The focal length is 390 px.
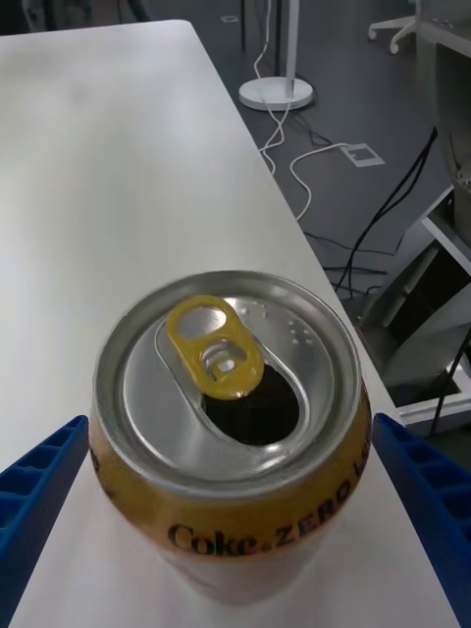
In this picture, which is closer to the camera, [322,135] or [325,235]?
[325,235]

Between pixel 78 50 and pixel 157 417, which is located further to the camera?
pixel 78 50

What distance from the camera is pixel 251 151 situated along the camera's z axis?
16.42 inches

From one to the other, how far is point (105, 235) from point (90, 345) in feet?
0.388

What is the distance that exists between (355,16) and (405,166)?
8.701 feet

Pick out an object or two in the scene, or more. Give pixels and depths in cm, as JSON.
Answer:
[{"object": "can", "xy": [231, 432], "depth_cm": 7.4}]

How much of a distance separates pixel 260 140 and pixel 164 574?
2.152m

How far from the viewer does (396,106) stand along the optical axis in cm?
225.1

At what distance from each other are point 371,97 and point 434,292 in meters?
2.288

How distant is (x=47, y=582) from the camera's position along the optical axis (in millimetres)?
162

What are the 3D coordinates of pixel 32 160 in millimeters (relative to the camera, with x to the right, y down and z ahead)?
(-218, -169, 415)

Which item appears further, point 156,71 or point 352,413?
point 156,71

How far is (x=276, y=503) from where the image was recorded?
0.067 metres

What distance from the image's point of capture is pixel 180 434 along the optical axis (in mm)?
74

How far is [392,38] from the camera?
9.430 feet

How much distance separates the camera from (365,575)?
0.528ft

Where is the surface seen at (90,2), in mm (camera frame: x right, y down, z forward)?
(-1268, -2780, 3387)

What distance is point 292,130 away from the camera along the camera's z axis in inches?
82.94
